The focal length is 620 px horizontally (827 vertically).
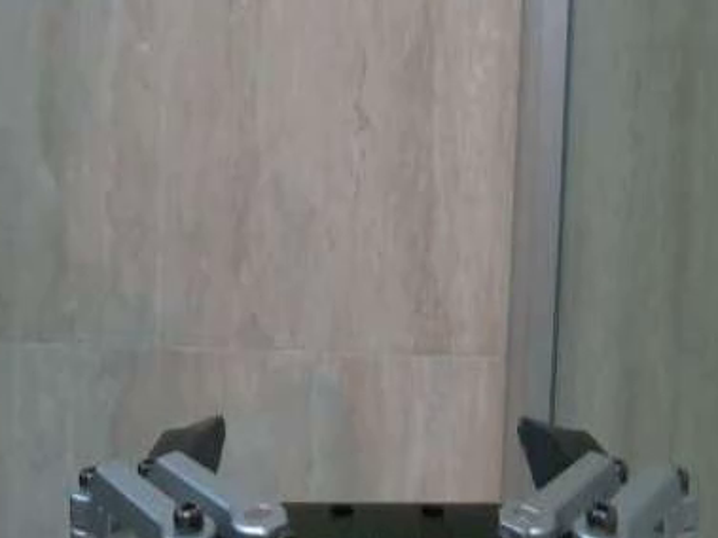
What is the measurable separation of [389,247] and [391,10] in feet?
0.52

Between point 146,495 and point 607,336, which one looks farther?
point 607,336

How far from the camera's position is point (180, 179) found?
20.90 inches

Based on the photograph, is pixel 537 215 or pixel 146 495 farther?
pixel 537 215

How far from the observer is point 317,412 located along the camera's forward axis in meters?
0.56

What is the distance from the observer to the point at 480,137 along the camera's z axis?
1.822 ft

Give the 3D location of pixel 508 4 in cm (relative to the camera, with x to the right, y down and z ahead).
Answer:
(13.4, -17.8, 55.0)

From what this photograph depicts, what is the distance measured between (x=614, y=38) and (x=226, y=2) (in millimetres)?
336

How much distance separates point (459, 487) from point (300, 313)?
0.621 feet

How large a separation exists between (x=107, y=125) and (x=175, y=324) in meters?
0.14

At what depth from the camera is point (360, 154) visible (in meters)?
0.55

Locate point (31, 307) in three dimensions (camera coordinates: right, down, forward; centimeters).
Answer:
(-28.4, 2.5, 52.5)

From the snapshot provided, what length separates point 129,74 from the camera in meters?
0.52

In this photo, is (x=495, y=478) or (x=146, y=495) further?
(x=495, y=478)

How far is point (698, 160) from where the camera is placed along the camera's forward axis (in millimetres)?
573

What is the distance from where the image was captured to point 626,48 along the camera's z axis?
0.54 m

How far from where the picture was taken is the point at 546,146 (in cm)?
52.4

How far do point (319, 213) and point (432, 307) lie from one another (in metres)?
0.12

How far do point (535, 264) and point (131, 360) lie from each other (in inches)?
13.96

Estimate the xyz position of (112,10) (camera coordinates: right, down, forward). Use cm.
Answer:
(-21.1, -16.6, 51.5)

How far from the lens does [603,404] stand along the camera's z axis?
576 mm
